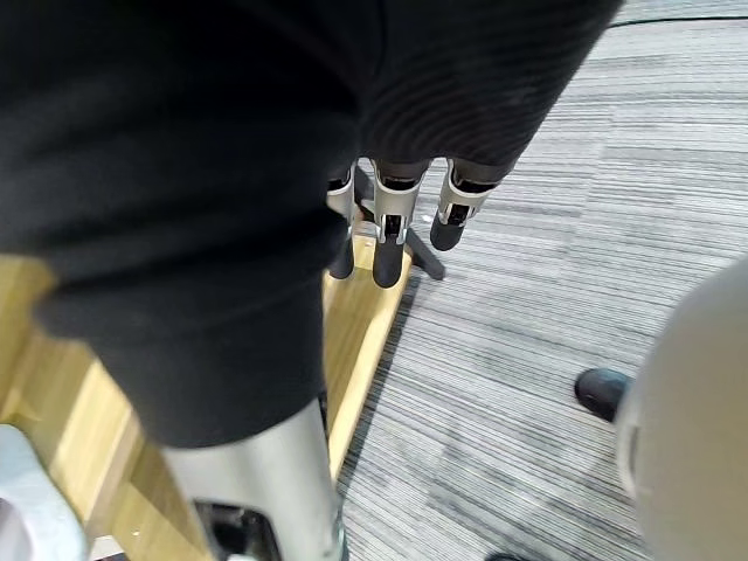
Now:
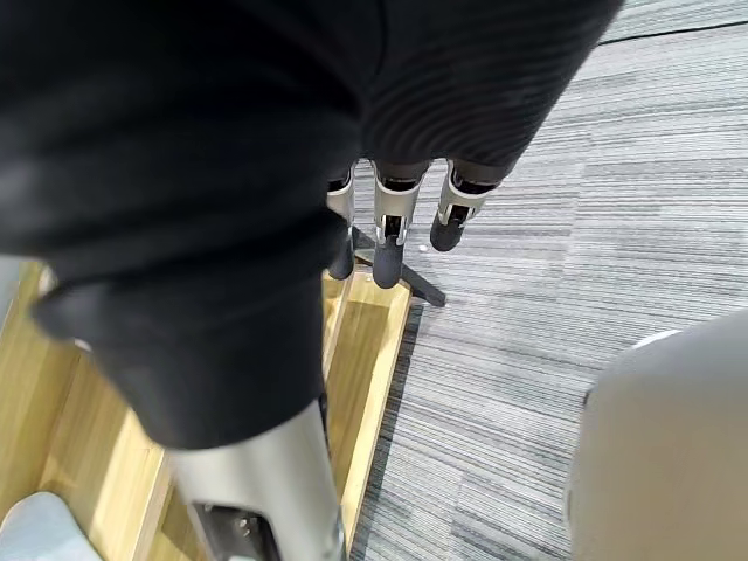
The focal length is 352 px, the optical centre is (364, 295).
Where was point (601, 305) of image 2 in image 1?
[603, 290]
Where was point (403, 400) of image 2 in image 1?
[391, 371]
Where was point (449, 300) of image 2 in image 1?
[448, 274]
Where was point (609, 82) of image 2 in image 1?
[637, 63]
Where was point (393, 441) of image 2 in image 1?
[376, 411]
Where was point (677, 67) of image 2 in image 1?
[707, 55]
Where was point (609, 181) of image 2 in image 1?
[626, 165]
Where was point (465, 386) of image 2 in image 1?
[455, 361]
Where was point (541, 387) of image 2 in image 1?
[533, 367]
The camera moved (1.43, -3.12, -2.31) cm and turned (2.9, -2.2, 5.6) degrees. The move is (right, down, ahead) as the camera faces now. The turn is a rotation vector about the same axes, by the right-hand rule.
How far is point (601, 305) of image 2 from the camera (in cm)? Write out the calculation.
In image 1: (603, 290)
Lens distortion: small
With the camera's turn undone = (603, 290) rotated by (-2.9, 2.2, -5.6) degrees = (622, 283)
Disparity in y = 283 − 305 = -22 px
Pixels from centre = 283 − 295 = -12 px
Depth = (focal length × move down − pixels from centre × move ahead) ÷ disparity = (352 × (-3.12) − (-12) × (-2.31)) ÷ (-22) = (-1098.24 − 27.72) ÷ (-22) = -1125.96 ÷ (-22) = 51.2 cm
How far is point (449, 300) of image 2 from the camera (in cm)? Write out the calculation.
In image 1: (448, 274)
Lens distortion: small
With the camera's turn undone = (448, 274) rotated by (-2.9, 2.2, -5.6) degrees = (461, 283)
Disparity in y = 283 − 300 = -17 px
Pixels from centre = 283 − 295 = -12 px
Depth = (focal length × move down − pixels from centre × move ahead) ÷ disparity = (352 × (-3.12) − (-12) × (-2.31)) ÷ (-17) = (-1098.24 − 27.72) ÷ (-17) = -1125.96 ÷ (-17) = 66.2 cm
